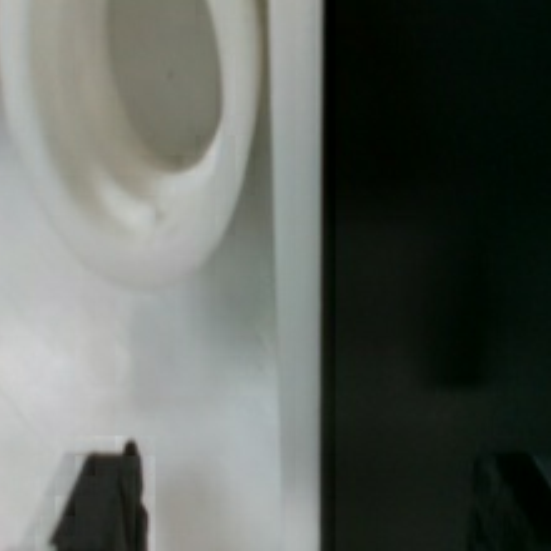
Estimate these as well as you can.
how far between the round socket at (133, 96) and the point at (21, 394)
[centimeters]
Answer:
5.4 cm
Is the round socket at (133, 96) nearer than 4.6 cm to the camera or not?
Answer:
nope
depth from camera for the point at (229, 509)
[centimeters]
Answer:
10.4 cm
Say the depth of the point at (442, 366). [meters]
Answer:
0.093 m
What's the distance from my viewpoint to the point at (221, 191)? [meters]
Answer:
0.055 m
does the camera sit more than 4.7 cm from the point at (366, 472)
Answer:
yep
